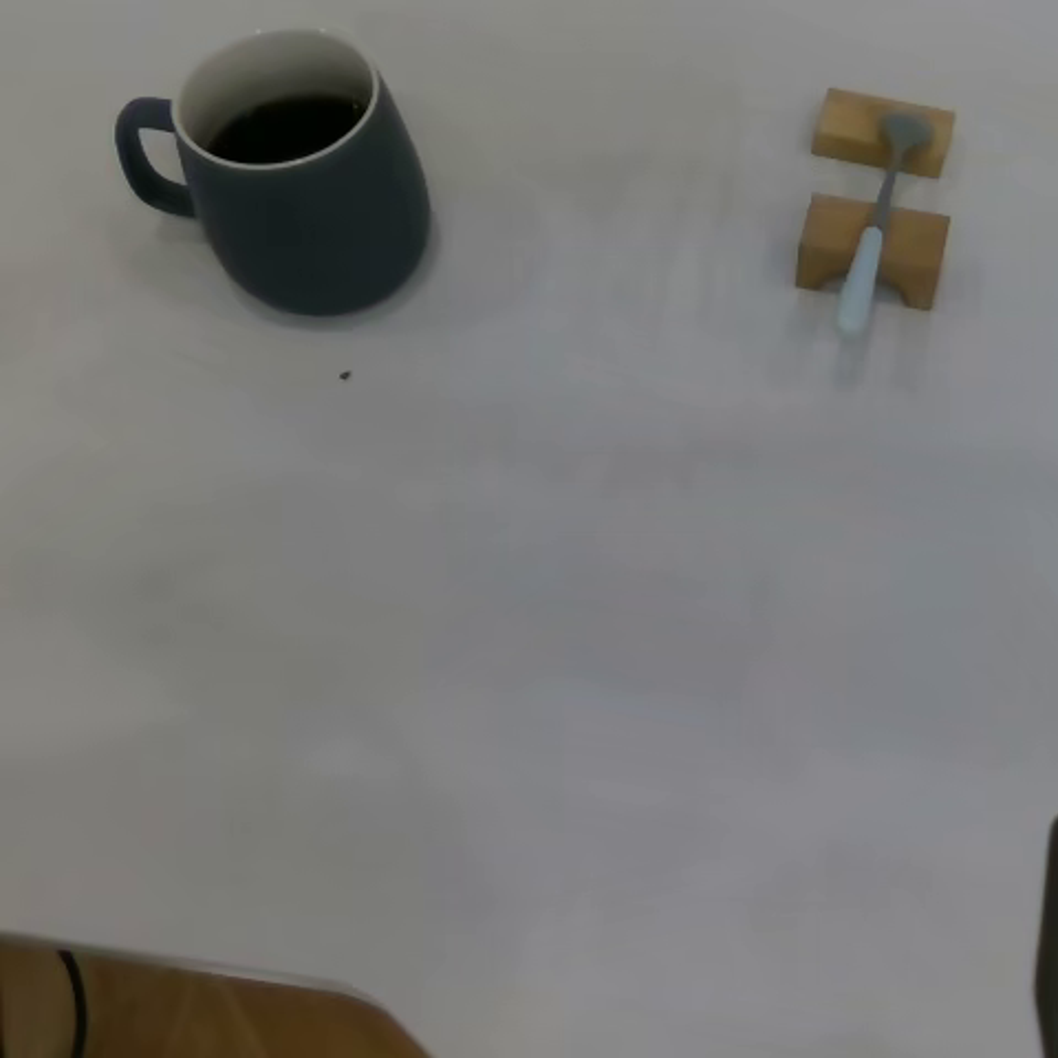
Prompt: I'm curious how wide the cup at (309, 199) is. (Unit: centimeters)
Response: Around 9.1 centimeters, I'd say.

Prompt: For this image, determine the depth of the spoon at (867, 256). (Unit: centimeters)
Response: The spoon at (867, 256) sits about 54.9 centimeters away.

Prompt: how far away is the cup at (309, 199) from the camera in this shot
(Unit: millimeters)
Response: Approximately 521 millimeters.

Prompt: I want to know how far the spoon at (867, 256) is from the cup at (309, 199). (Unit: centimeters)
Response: 22.1 centimeters or so.

